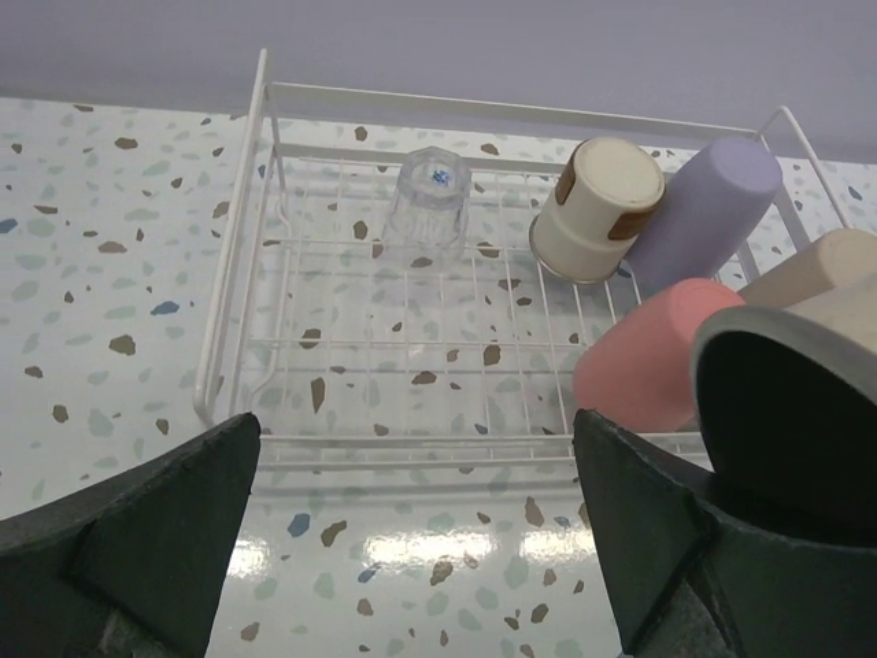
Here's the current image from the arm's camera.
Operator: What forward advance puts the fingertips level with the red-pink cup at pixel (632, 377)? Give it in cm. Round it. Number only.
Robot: 11
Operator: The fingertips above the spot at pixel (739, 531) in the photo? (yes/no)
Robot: yes
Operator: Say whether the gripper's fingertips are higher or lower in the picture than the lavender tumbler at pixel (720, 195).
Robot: lower
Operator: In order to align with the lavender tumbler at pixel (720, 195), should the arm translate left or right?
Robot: right
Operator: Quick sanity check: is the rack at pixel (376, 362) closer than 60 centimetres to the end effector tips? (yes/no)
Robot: yes
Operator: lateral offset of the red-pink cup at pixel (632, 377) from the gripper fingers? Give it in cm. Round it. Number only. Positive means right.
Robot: 12
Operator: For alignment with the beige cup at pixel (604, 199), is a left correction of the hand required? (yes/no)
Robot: no
